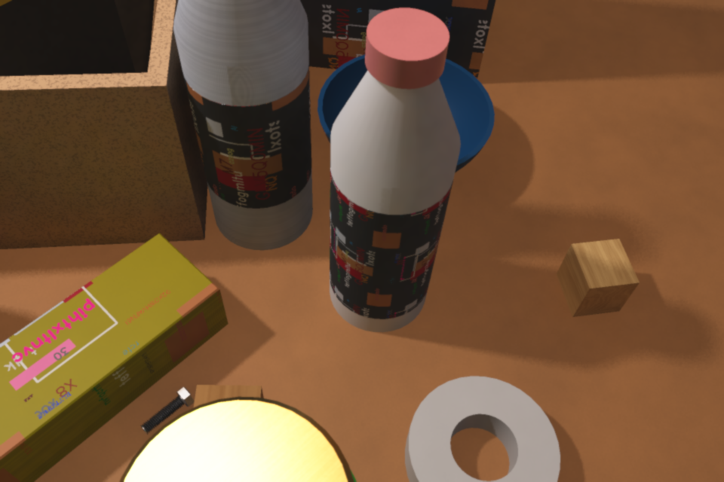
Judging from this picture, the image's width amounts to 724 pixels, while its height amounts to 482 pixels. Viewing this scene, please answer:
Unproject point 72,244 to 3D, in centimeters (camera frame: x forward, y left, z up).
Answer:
(39.7, 16.9, -0.2)

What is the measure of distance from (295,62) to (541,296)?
195mm

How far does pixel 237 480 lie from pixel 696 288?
1.042 feet

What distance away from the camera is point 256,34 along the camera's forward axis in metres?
0.284

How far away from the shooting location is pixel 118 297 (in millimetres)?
337

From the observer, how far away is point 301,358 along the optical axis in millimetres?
363

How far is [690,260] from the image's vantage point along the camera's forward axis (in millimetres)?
412

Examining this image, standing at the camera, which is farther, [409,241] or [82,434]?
[82,434]

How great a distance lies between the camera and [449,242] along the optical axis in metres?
0.412

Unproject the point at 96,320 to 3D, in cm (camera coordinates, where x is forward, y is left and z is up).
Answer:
(32.9, 12.8, -3.8)

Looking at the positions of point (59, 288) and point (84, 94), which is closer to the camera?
point (84, 94)

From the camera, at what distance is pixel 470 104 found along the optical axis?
0.444 metres

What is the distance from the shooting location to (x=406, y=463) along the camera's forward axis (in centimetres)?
32.8

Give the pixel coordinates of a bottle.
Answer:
(391, 173)

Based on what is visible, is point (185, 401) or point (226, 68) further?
point (185, 401)

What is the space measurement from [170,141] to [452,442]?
0.672ft

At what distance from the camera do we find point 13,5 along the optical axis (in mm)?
387

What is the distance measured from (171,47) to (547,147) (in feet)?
0.844
